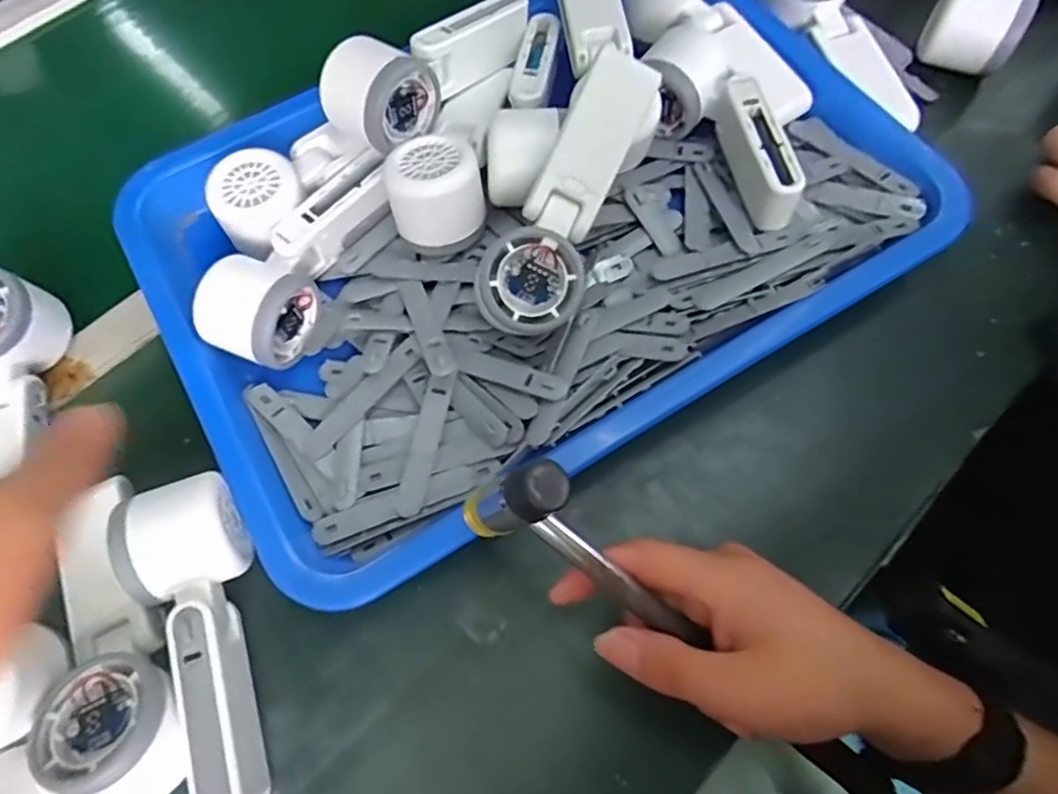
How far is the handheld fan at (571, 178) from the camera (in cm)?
36.6
